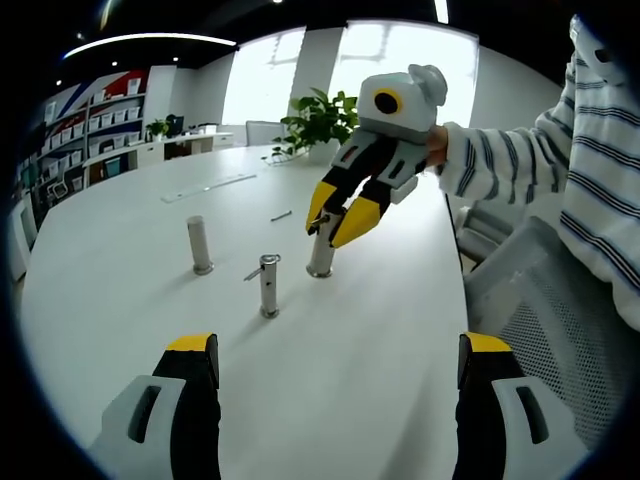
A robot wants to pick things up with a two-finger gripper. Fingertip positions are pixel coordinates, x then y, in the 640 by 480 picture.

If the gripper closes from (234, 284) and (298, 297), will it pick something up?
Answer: Yes

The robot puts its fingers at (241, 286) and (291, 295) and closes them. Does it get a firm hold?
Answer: Yes

